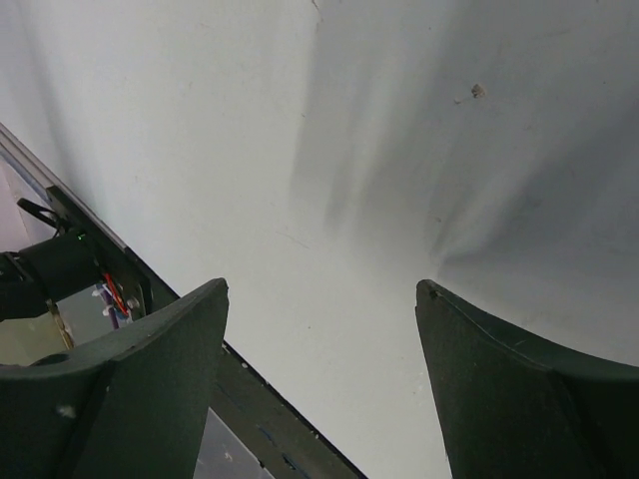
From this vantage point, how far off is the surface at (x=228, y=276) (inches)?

10.6 inches.

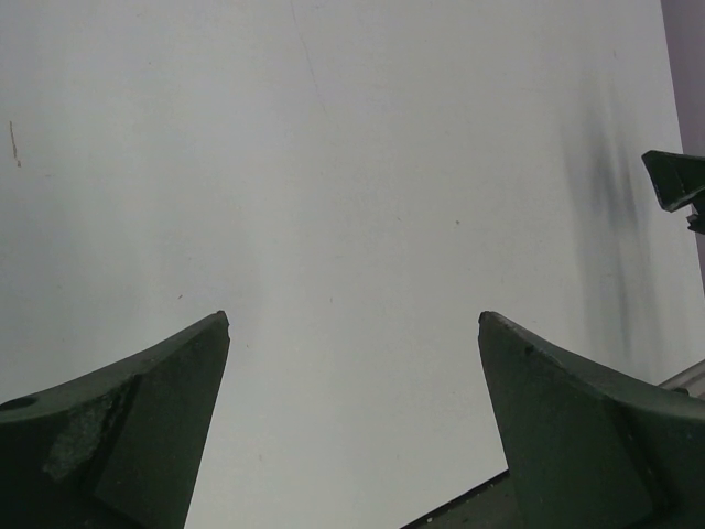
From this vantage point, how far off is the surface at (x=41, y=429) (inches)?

2.4 inches.

